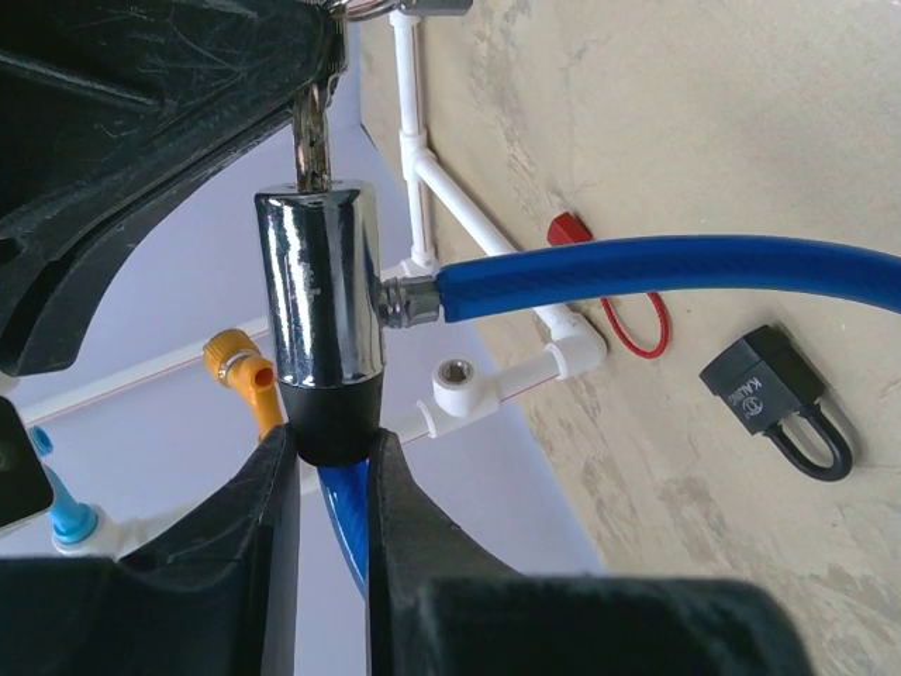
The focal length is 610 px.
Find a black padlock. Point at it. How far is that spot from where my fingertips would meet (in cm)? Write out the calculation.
Where the fingertips would meet: pixel (337, 443), depth: about 14.8 cm
Black padlock: pixel (760, 376), depth: about 33.6 cm
Ahead = object depth - fingertip depth = 33.6 - 14.8 = 18.8 cm
Right of the fingertips: about 22.7 cm
Down from the fingertips: about -0.6 cm
Straight-line distance = sqrt(ahead^2 + right^2 + down^2) = sqrt(18.8^2 + 22.7^2 + (-0.6)^2) = 29.5 cm
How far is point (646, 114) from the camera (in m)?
0.382
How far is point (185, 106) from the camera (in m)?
0.117
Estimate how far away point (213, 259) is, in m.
0.936
